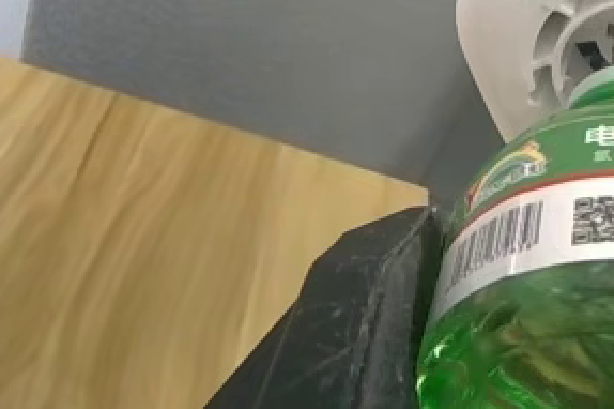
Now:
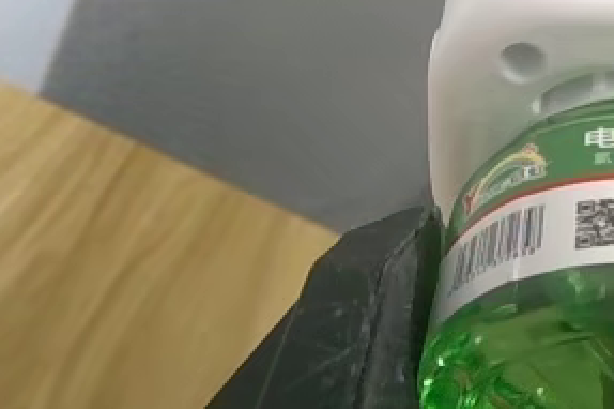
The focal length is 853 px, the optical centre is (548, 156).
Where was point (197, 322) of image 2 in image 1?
[198, 255]
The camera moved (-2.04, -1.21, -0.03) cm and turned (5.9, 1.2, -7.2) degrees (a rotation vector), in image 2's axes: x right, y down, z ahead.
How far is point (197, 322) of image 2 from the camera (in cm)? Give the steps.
Match in image 1: (198, 255)
Lens distortion: small
Without the rotation = (198, 255) rotated by (-5.9, -1.2, 7.2) degrees = (156, 299)
Parallax in x = 156 - 197 = -41 px
Pixels from centre = 156 - 548 = -392 px
Depth = (focal length * move right - pixels from centre * move ahead) / parallax = (853 * (-2.04) - (-392) * (-0.03)) / (-41) = (-1740.12 - 11.76) / (-41) = -1751.88 / (-41) = 42.7 cm
